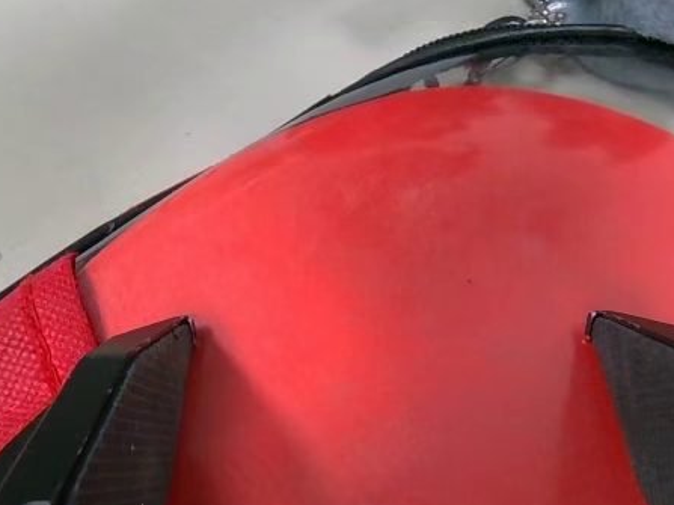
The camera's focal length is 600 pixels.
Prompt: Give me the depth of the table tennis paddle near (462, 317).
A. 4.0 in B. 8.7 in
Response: A. 4.0 in

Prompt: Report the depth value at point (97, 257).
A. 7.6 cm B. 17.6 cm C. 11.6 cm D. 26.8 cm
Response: C. 11.6 cm

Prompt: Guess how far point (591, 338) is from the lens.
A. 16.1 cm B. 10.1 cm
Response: B. 10.1 cm

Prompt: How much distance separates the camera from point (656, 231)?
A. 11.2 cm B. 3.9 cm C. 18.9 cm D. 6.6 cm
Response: A. 11.2 cm

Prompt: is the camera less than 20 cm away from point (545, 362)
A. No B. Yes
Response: B. Yes

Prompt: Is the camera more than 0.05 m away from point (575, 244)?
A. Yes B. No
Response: A. Yes

